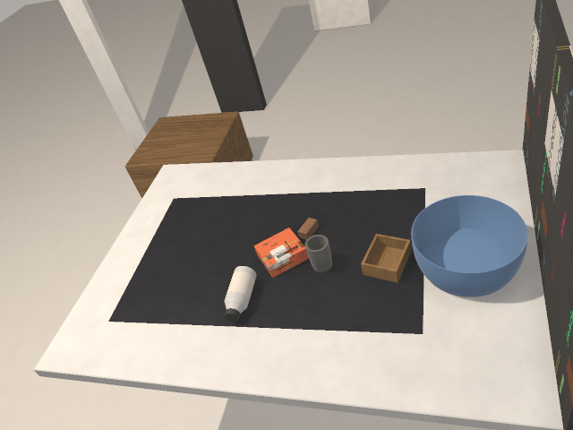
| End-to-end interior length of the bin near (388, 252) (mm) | 82 millimetres |
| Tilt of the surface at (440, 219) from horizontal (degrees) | 79° |
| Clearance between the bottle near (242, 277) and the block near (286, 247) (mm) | 30 millimetres |
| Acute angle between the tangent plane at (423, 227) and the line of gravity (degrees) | 8° |
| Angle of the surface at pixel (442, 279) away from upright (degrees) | 7° |
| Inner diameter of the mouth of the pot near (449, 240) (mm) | 212 millimetres |
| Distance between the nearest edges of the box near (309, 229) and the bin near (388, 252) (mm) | 158 millimetres |
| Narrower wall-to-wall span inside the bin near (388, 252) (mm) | 67 millimetres |
